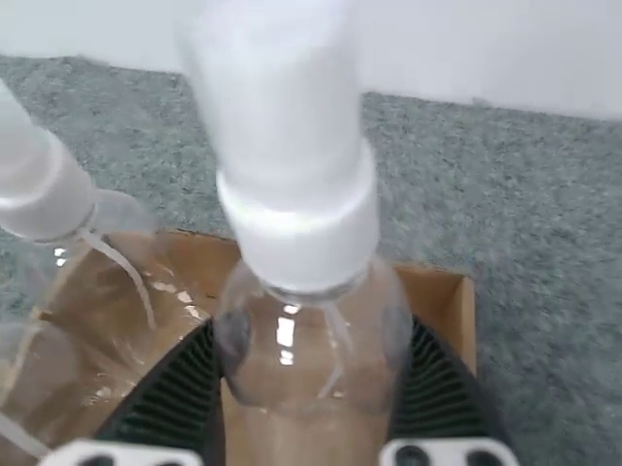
[request] Determine whether point (118, 168) is located at a distance greater than 80 centimetres from the camera. (yes/no)
[reply] no
[request] Depth of point (469, 109) from the viewer? A rough figure will do. Write numbers in words.
[reply] thirty-six centimetres
[request] From the camera, how far is point (509, 365)? A rough figure will do. Write numbers in words.
[reply] twenty-seven centimetres
[request] Depth-wise, how much farther is point (539, 129) than point (211, 347)? A rough figure will do. Write numbers in words.
[reply] twenty-four centimetres
[request] Work out how far point (607, 121) is from the camera's viewpoint. A rough figure will do. Write numbers in words.
[reply] thirty-five centimetres
[request] From the camera, how far is point (493, 198)? A rough figure will do. Write numbers in words.
[reply] thirty-three centimetres
